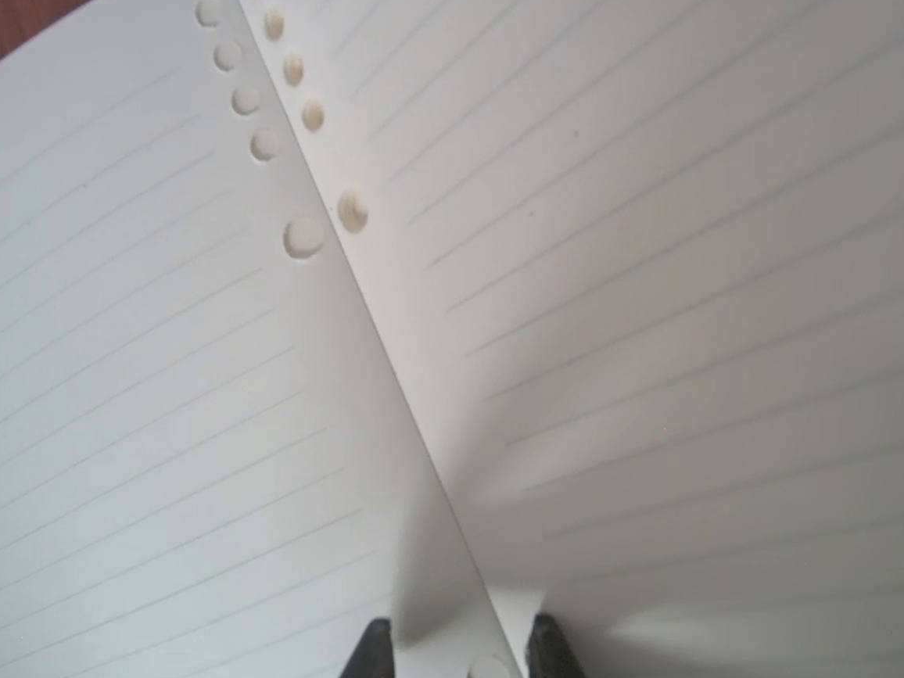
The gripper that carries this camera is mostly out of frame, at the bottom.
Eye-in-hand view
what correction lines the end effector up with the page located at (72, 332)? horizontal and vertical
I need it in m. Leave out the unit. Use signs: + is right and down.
[-0.090, -0.040]
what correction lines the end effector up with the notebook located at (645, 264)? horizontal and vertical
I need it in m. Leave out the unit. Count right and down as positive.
[+0.025, -0.065]
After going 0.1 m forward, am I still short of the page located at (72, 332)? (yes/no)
no
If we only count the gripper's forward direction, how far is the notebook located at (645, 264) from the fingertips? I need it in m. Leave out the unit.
0.012
